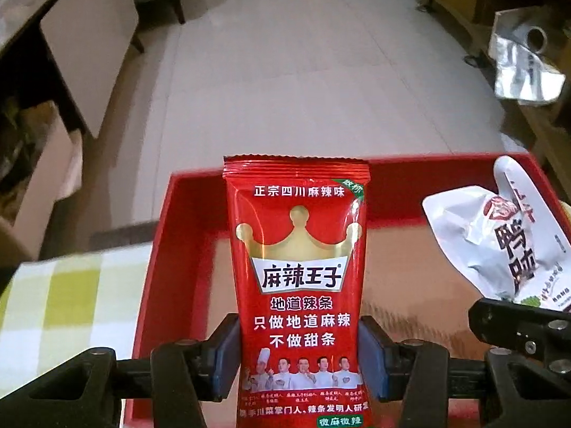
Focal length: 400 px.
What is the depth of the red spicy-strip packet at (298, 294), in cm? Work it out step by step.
Real size ≈ 4.5 cm
Edges: (236, 295), (361, 294)
Size in the image = √((361 - 236)² + (295 - 294)²) = 125 px
Distance from the camera = focal length × real size / size in the image = 400 × 4.5 / 125 = 14.4 cm
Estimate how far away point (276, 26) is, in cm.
110.6
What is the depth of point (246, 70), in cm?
96.0
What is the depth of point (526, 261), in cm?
15.4
